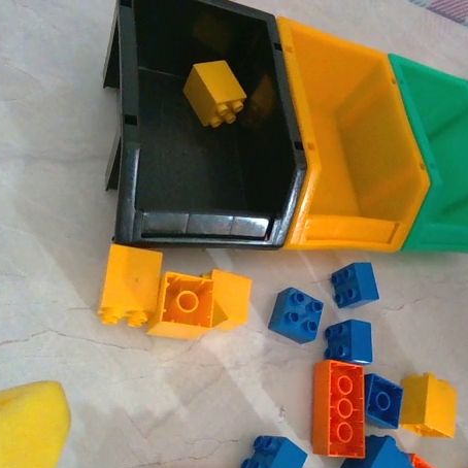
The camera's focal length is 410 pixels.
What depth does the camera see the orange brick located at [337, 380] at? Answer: 29 cm
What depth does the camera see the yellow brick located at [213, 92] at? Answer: 32 cm
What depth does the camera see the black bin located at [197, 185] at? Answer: 32 cm
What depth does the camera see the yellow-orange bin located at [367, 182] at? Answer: 38 cm
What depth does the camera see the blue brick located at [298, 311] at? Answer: 30 cm
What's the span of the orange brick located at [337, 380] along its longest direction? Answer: 6 cm
